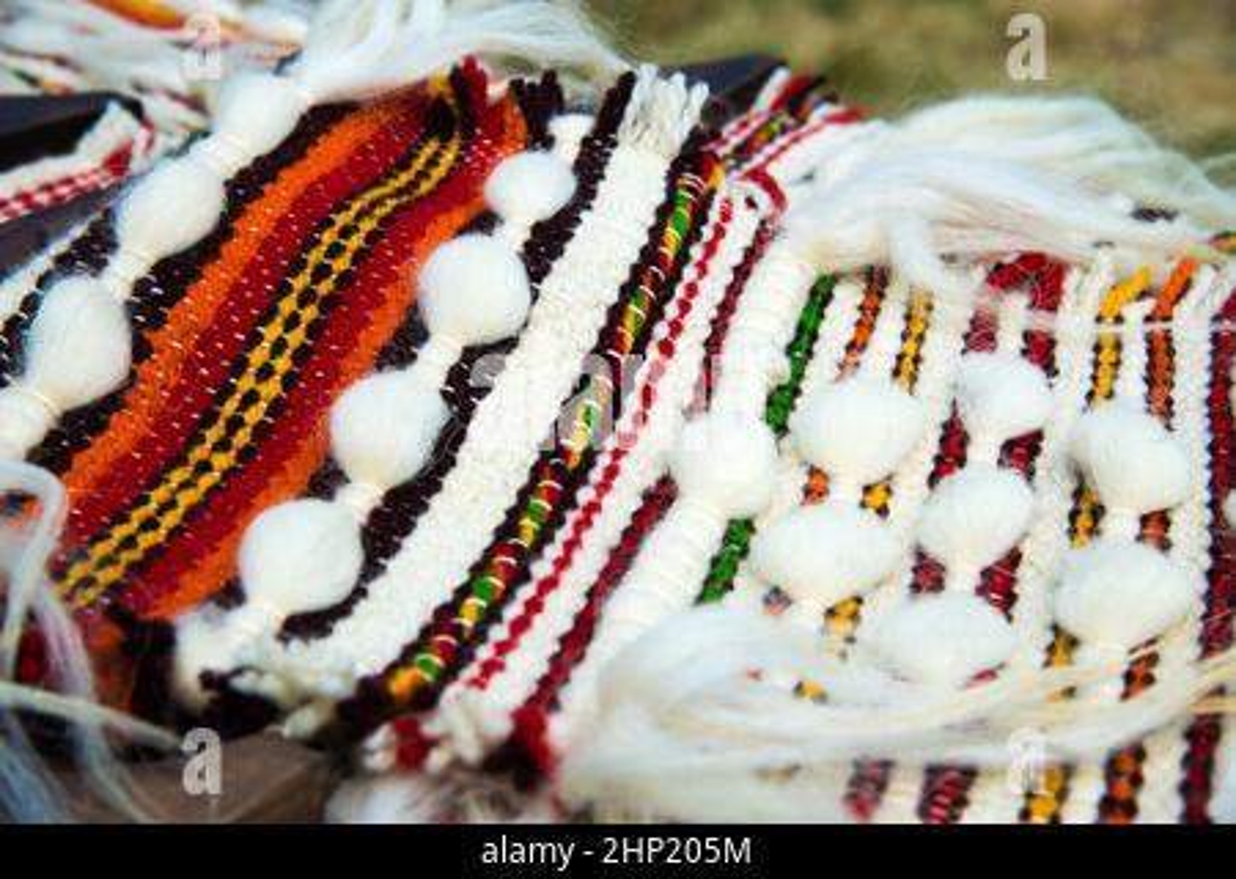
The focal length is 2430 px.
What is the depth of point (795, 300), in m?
0.622
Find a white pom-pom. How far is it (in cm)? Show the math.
Pixel: (825, 553)
Edges: (751, 561), (896, 545)
Size in the image = √((896 - 751)² + (561 - 545)²) = 146 px
Actual size ≈ 3.3 cm
Depth = focal length · actual size / size in the image = 2430 · 3.3 / 146 = 54.9 cm
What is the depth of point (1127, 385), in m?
0.610
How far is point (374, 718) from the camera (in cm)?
49.9
